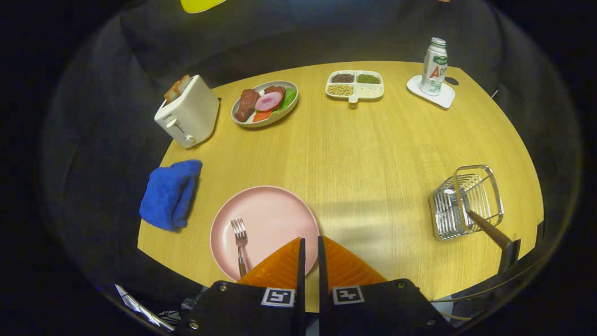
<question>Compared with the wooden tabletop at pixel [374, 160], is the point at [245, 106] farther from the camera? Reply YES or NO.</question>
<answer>YES.</answer>
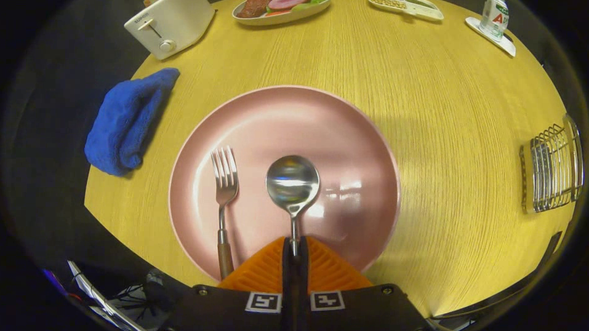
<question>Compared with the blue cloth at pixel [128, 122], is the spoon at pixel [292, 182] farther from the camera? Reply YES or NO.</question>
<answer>NO.</answer>
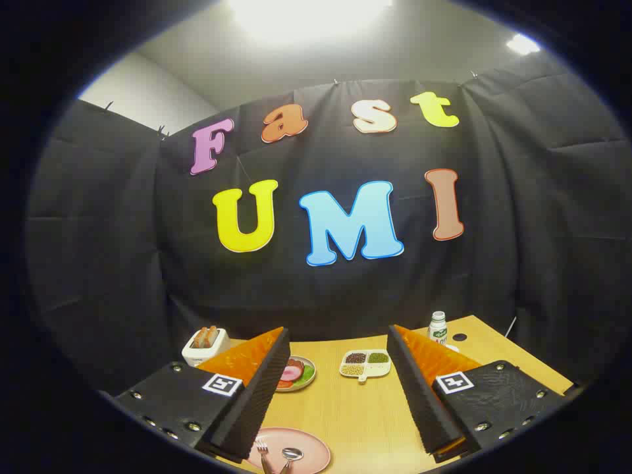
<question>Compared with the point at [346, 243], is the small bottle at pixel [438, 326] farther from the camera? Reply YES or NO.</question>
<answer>NO.</answer>
